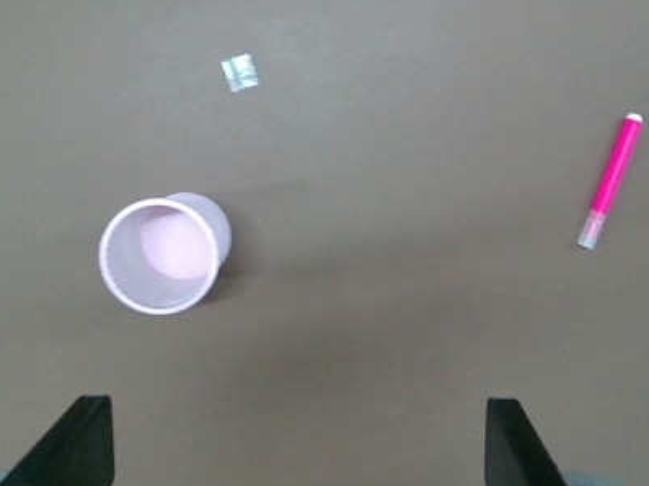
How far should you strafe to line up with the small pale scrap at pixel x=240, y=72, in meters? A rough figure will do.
left 0.08 m
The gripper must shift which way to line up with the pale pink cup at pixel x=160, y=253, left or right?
left
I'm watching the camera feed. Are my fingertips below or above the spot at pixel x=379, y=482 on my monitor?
above
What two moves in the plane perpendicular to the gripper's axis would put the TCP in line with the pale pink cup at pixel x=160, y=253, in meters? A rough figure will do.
left 0.15 m, down 0.04 m
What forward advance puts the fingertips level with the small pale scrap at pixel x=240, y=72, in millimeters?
410 mm
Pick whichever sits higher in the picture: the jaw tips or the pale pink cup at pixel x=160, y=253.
the pale pink cup at pixel x=160, y=253
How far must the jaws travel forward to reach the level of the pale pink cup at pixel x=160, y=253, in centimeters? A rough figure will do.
40 cm
